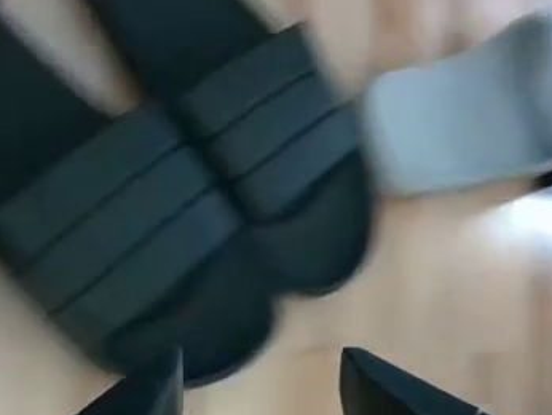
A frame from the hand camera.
(1) An instruction says 'move ___ from the black slide near 225,72 to reach the light grey slide near 485,115' in the camera's view. Which word would make it wrong, left or right? Answer in JSON.
Solution: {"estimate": "left"}
(2) Would the lens need a longer focus distance for the light grey slide near 485,115 than for the black slide near 225,72? Answer in JSON.
Solution: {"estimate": "yes"}
(3) Which side of centre, left or right, is the only one the light grey slide near 485,115 is present in? Answer in JSON.
Solution: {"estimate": "right"}
(4) If a point cloud filter discards everything beyond a cutoff distance, which of the black slide near 225,72 or the light grey slide near 485,115 could survive while the other is cut? Answer in JSON.
Solution: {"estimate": "the black slide"}
